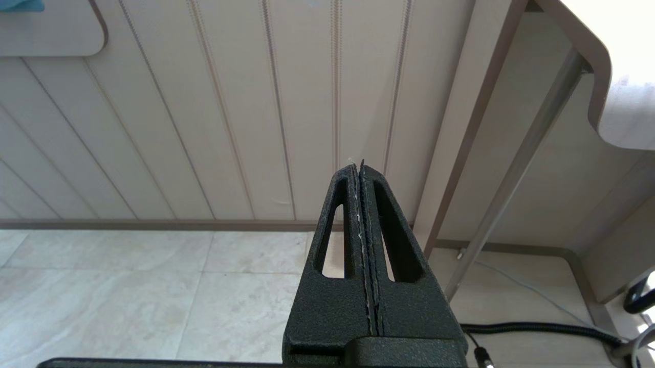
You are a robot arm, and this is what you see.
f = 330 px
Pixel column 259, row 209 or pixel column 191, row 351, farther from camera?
Pixel column 259, row 209.

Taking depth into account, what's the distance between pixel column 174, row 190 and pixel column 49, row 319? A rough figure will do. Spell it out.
Forty-seven centimetres.

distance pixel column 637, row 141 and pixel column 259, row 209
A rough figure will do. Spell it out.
Eighty-eight centimetres.

